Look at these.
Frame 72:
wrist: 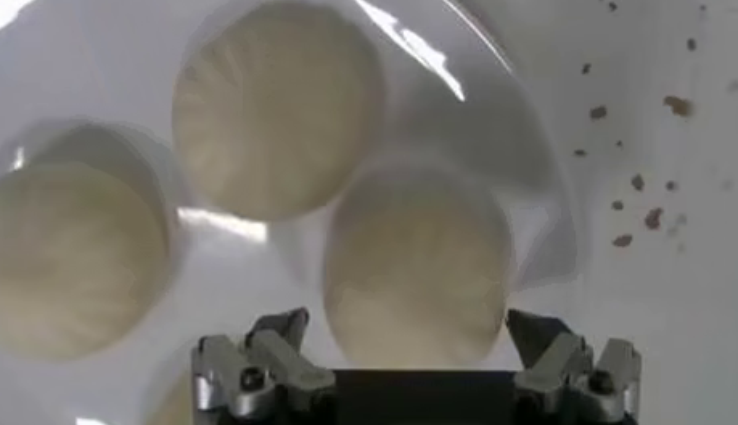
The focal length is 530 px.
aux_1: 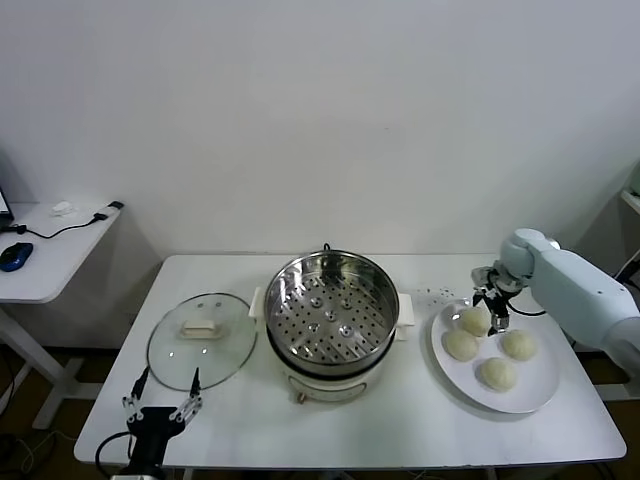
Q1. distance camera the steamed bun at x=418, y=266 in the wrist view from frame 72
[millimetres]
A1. 238 millimetres

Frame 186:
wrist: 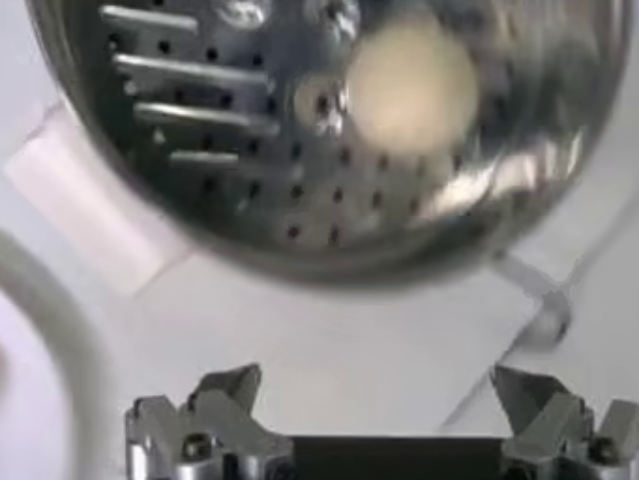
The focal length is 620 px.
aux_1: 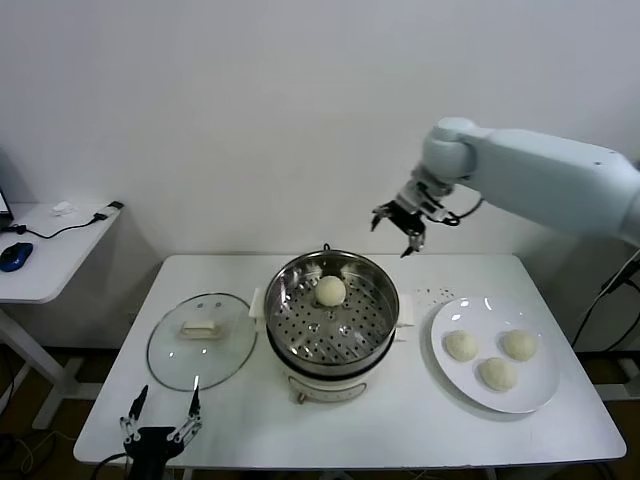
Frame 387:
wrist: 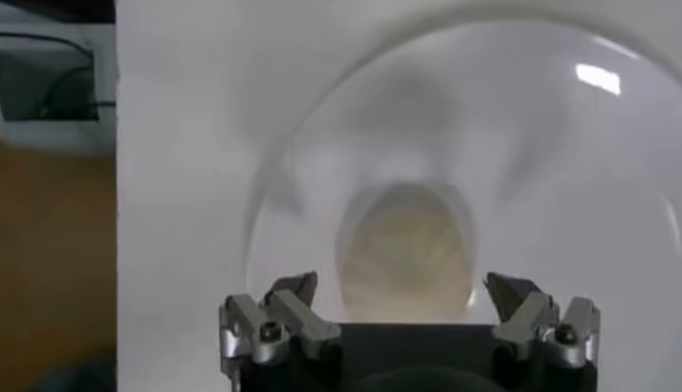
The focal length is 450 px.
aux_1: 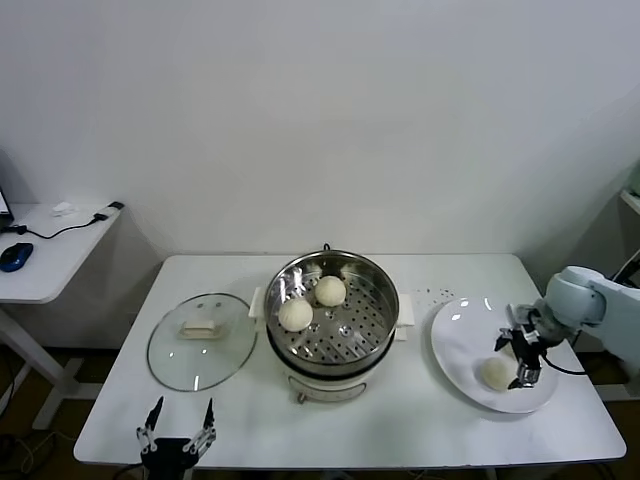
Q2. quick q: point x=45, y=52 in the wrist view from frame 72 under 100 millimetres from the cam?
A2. no

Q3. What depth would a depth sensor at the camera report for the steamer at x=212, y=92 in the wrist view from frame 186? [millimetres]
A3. 335 millimetres

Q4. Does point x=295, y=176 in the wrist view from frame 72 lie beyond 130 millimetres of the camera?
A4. yes

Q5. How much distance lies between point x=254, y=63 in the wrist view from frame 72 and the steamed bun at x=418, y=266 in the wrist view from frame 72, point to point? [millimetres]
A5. 111 millimetres

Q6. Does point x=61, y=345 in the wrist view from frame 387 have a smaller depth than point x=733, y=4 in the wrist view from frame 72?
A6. no

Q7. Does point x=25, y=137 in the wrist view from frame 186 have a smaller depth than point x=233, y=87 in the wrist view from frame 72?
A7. no

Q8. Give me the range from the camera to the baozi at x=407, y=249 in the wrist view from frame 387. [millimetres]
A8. 284 millimetres

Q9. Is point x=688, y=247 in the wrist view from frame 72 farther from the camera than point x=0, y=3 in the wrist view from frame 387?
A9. no

